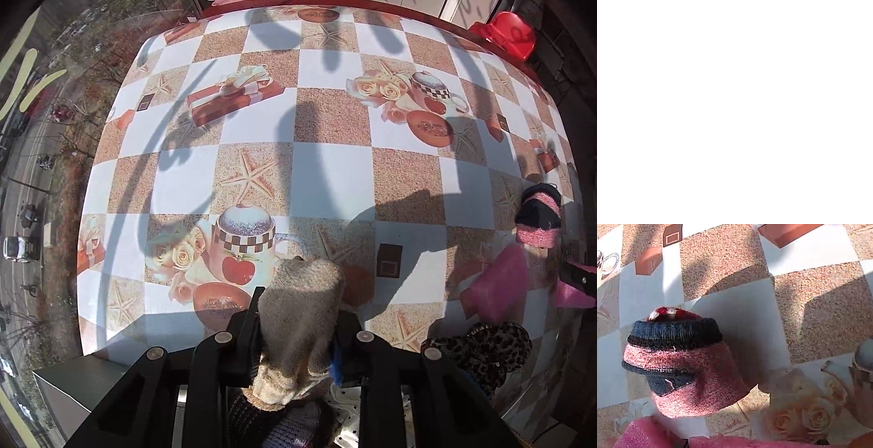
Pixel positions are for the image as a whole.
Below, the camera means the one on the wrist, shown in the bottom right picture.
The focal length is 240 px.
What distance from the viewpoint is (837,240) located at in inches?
6.13

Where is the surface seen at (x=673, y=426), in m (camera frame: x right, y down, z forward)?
(-0.047, 0.065, 0.162)

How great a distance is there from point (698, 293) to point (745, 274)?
0.037 metres

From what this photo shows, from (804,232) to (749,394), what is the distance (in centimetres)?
12.7

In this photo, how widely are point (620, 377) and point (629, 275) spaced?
0.305 feet

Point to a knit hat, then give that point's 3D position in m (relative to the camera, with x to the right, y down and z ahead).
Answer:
(681, 366), at (-0.027, 0.015, 0.118)

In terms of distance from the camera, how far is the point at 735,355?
0.522 ft

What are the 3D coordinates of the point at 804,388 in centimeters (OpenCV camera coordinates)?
(4.4, 3.3, 14.3)

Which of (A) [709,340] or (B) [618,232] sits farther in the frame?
(B) [618,232]

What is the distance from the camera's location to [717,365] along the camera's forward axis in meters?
0.125

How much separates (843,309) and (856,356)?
33 millimetres

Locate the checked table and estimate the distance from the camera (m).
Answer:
[827,305], 0.149 m

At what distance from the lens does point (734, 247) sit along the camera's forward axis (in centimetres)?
17.6

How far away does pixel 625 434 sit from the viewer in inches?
5.82

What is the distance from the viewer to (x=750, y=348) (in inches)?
6.19

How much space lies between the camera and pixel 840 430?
13.1cm

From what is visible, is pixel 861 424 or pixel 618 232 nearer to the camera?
pixel 861 424

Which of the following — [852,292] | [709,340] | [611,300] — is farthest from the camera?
[611,300]

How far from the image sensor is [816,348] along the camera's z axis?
0.479 ft
